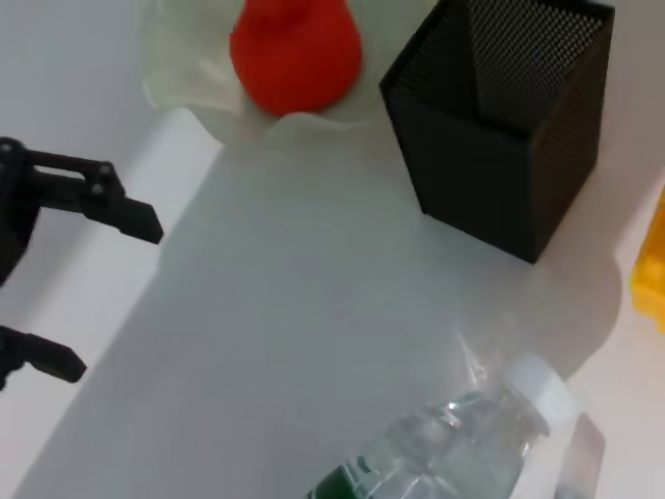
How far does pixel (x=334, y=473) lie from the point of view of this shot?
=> Around 27.3 centimeters
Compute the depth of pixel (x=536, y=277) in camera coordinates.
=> Around 33.1 centimeters
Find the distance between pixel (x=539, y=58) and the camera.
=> Around 30.3 centimeters
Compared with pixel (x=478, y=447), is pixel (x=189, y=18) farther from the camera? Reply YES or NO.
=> YES
